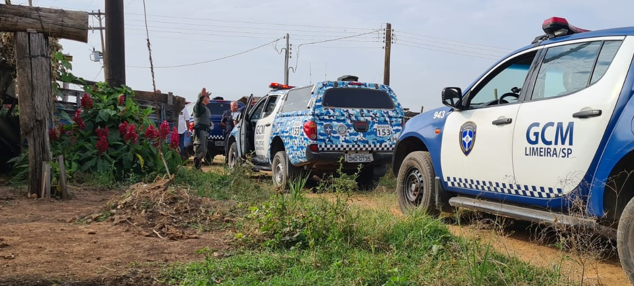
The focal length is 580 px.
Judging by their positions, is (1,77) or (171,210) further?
(1,77)

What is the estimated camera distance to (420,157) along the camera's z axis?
21.4ft

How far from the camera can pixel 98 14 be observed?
41166 millimetres

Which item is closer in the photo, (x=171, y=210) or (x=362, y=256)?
(x=362, y=256)

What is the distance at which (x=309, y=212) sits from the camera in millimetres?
5161

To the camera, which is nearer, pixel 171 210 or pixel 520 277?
pixel 520 277

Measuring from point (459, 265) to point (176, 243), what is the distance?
2671 mm

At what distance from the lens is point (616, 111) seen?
4.05m

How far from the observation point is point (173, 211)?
6.45 m

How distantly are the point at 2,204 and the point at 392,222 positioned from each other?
5.19 m

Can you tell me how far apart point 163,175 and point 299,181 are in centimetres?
451

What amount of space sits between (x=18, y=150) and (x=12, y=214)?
432 centimetres

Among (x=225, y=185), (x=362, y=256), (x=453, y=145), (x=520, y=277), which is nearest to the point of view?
(x=520, y=277)

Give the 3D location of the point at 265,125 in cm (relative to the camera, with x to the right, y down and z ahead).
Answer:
(-94, -32, 1091)

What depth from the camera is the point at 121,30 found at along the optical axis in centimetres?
1227

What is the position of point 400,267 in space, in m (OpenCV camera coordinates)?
(0.60, 0.89, 4.14)

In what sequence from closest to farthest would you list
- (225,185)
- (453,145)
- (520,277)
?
(520,277) < (453,145) < (225,185)

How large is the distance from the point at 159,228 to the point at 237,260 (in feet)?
5.95

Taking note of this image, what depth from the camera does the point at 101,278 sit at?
13.7ft

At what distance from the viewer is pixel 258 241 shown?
5.08 meters

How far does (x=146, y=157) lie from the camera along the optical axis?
10367 millimetres

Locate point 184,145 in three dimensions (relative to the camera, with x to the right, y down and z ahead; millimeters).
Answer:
(-3336, 53, 15059)

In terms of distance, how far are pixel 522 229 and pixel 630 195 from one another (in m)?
2.43
